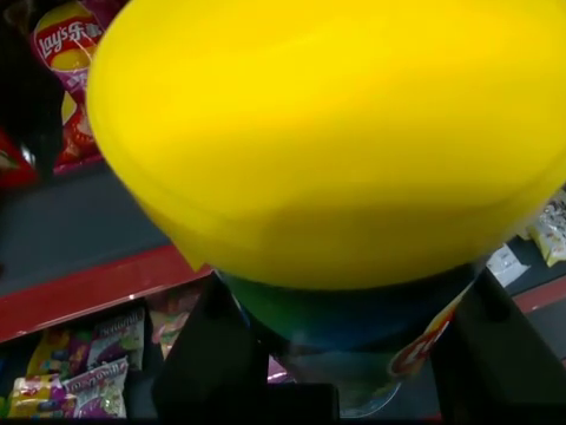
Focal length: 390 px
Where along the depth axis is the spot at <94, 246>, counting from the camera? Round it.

Its depth is about 0.36 m.

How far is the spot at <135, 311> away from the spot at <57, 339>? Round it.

0.16 m or so.

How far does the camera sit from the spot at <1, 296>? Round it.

Close to 0.34 m.

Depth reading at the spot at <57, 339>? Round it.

0.78 m, roughly.

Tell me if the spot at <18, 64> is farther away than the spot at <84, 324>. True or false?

False.

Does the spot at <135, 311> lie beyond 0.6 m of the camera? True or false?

True.

